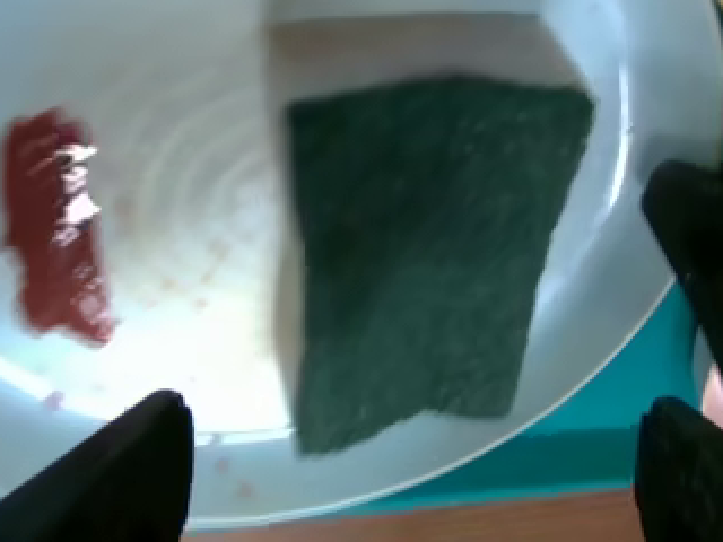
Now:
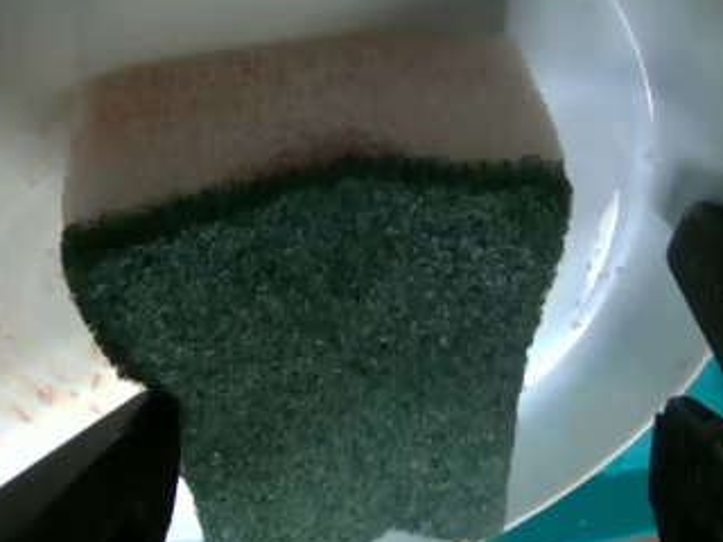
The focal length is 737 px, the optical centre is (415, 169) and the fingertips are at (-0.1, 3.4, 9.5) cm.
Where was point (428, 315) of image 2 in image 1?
[489, 197]
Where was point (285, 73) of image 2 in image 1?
[411, 27]
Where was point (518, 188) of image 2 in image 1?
[561, 101]
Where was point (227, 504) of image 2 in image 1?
[325, 349]
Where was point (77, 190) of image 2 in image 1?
[279, 87]
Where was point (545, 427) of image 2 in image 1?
[543, 353]
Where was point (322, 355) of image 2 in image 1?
[413, 228]
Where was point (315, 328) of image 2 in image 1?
[415, 202]
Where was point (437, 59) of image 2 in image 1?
[504, 28]
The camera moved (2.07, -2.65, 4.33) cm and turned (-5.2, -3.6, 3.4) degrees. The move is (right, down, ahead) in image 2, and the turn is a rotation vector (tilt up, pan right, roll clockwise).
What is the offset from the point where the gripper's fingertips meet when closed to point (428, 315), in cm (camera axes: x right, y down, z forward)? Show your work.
Same point in image 1: (489, 197)
Lens distortion: small
Without the rotation = (489, 197) rotated by (5.2, 3.6, -3.4) degrees = (536, 124)
Disparity in y = 124 - 315 = -191 px
Pixels from centre = 124 - 169 = -45 px
Depth = (focal length * move down - pixels from centre * move ahead) / disparity = (737 * (-2.65) - (-45) * 4.33) / (-191) = (-1953.05 - (-194.85)) / (-191) = -1758.2 / (-191) = 9.2 cm
Right of the camera = (x - centre x) * depth / focal length = (428 - 415) * 9.2 / 737 = 0.2 cm
Down from the camera = (y - centre y) * depth / focal length = (315 - 169) * 9.2 / 737 = 1.8 cm
Offset = (right, down, depth) - fingertips = (0.2, 1.8, 9.2) - (-0.1, 3.4, 9.5) = (0.3, -1.6, -0.3) cm
Between the fingers? maybe
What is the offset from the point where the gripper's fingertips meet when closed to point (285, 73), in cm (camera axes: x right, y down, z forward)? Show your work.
Same point in image 1: (411, 27)
Lens distortion: small
Without the rotation = (411, 27) rotated by (5.2, 3.6, -3.4) degrees = (447, -45)
Disparity in x = 447 - 285 = 162 px
Pixels from centre = 447 - 415 = 32 px
Depth = (focal length * move right - pixels from centre * move ahead) / disparity = (737 * 2.07 - 32 * 4.33) / 162 = (1525.59 - 138.56) / 162 = 1387.03 / 162 = 8.6 cm
Right of the camera = (x - centre x) * depth / focal length = (285 - 415) * 8.6 / 737 = -1.5 cm
Down from the camera = (y - centre y) * depth / focal length = (73 - 169) * 8.6 / 737 = -1.1 cm
Offset = (right, down, depth) - fingertips = (-1.5, -1.1, 8.6) - (-0.1, 3.4, 9.5) = (-1.4, -4.5, -0.9) cm
Between the fingers? no
